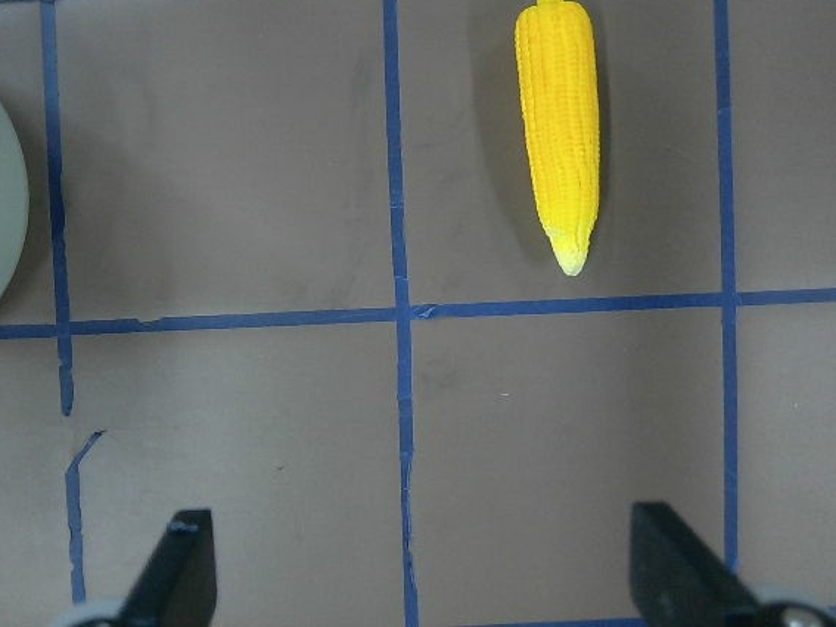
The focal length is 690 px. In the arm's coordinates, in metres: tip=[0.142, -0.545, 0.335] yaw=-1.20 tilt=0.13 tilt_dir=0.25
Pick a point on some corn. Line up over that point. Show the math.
Corn: at (552, 30)
Going straight down, the gripper lands at: (381, 365)
Error right in the picture ≈ 0.113 m
Error up in the picture ≈ 0.219 m
Picture right, in the arm's axes = (cos(yaw), sin(yaw)) = (cos(-1.20), sin(-1.20)) = (0.362, -0.932)
Picture up, in the arm's axes = (-sin(yaw), cos(yaw)) = (0.932, 0.362)
Move = error right * picture right + error up * picture up = 0.113 * (0.362, -0.932) + 0.219 * (0.932, 0.362) = (0.245, -0.026) m
Goal = tip + move = (0.142, -0.545) + (0.245, -0.026) = (0.387, -0.571) m
Distance to move = sqrt(0.245^2 + (-0.026)^2) = 0.246 m
Lined up before moving (within 0.02 m)? 0.246 >= 0.02, so no
